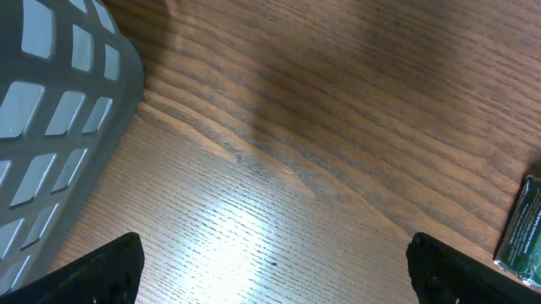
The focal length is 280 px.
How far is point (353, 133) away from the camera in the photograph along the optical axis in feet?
0.615

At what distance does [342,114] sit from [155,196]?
0.148 metres

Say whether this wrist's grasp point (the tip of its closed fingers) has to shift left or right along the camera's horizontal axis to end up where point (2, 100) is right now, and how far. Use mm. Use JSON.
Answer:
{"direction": "left", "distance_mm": 91}

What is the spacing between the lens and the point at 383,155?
7.34 inches

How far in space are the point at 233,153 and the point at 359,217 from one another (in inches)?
3.89

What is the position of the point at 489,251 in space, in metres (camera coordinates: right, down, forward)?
(0.146, 0.067, 0.183)

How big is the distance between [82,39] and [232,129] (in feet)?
0.325

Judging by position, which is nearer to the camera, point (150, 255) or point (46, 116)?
point (46, 116)

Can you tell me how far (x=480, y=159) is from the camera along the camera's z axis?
7.11 inches

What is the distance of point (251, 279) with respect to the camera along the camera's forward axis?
200mm

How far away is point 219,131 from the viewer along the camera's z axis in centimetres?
19.6

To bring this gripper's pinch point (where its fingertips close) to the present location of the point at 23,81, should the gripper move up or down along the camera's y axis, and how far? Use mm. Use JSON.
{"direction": "up", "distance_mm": 59}

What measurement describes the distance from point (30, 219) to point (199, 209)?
3.76 inches

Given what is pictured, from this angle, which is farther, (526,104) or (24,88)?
(526,104)

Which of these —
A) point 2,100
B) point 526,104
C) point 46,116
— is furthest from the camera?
point 526,104

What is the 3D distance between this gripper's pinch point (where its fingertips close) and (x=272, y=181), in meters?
0.100

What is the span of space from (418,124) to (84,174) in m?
0.225

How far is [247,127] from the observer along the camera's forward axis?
19.4 centimetres

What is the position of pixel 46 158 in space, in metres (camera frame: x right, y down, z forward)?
(-0.111, 0.003, 0.133)

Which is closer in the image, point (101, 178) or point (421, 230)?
point (421, 230)

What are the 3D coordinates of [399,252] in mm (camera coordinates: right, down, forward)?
(87, 70, 189)

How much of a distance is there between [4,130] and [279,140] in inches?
5.45

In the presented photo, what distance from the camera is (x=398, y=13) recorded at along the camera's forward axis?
0.181 m

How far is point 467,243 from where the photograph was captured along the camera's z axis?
0.184m

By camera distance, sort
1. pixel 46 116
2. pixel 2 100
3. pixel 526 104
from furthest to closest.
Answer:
1. pixel 526 104
2. pixel 46 116
3. pixel 2 100

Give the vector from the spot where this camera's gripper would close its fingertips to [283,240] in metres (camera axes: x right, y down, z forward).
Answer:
(0.008, 0.029, 0.101)

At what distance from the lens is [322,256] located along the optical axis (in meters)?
0.194
